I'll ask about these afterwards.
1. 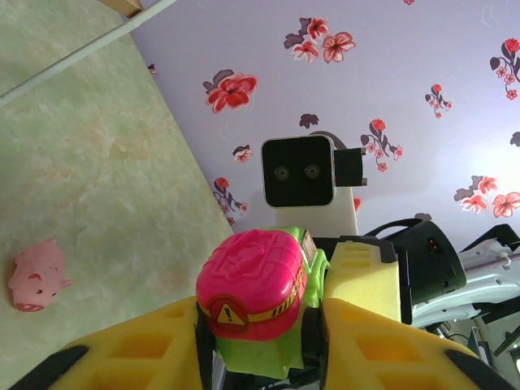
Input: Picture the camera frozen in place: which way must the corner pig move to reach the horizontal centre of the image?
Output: right
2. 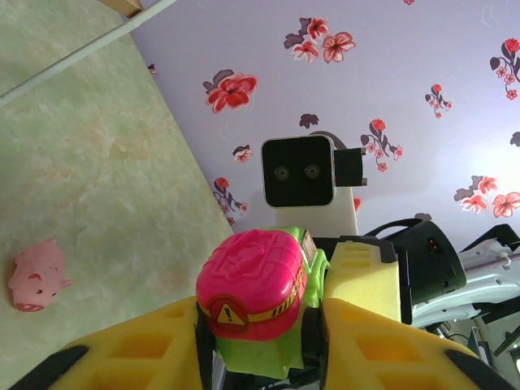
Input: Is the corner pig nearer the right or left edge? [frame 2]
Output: left
